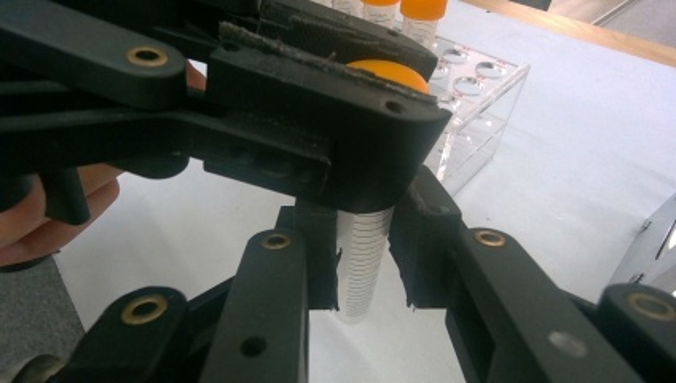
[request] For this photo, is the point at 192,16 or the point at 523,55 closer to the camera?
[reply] The nearer one is the point at 192,16.
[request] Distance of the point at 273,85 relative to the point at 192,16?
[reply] Straight line: 2 inches.
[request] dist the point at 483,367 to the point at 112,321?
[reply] The distance is about 3 inches.
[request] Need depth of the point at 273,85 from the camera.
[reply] Approximately 2 inches.
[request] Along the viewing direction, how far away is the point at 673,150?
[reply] That's 10 inches.
